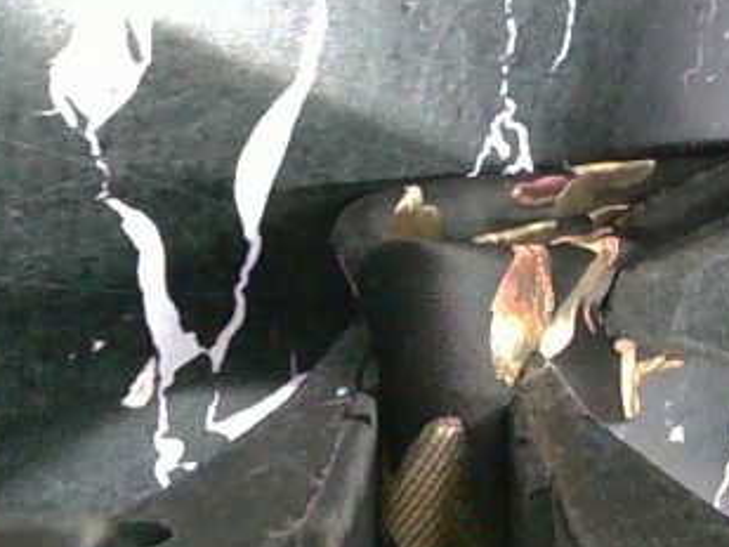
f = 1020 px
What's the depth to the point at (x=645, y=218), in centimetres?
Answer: 16.6 cm
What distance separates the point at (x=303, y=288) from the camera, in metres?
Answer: 0.158 m
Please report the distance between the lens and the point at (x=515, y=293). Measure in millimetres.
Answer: 128 mm
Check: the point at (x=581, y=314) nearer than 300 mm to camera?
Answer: yes
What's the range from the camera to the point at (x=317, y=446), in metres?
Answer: 0.098 m
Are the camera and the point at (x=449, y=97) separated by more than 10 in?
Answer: no
